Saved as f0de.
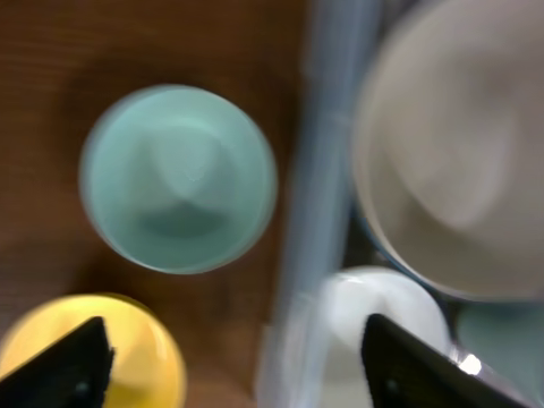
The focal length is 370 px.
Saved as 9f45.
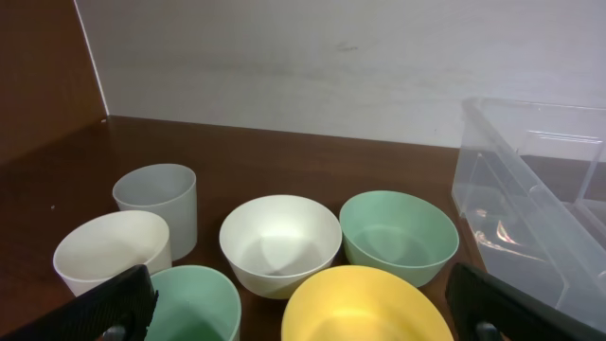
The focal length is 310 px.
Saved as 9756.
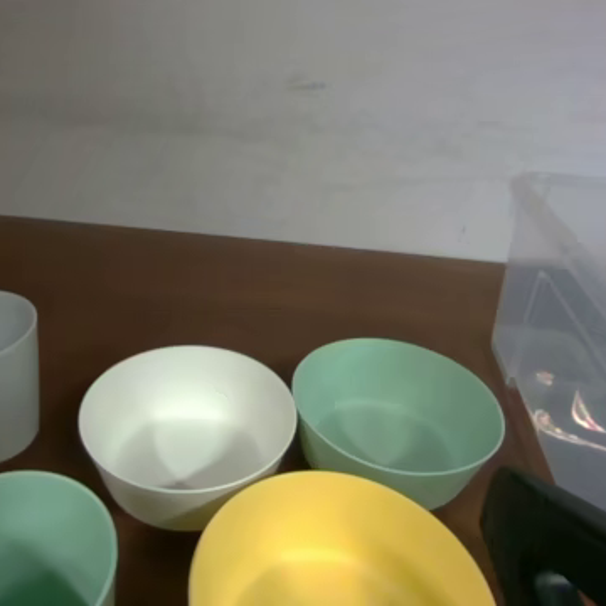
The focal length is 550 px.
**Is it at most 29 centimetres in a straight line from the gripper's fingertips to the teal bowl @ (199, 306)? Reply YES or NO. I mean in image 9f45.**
YES.

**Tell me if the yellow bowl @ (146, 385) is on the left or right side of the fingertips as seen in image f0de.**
left

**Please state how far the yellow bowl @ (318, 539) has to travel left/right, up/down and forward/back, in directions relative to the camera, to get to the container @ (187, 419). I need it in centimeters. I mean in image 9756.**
left by 7.1, up by 4.0, forward by 8.8

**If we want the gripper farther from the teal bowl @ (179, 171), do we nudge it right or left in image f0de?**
right

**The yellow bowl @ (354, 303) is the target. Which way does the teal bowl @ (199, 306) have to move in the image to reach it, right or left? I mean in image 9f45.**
right

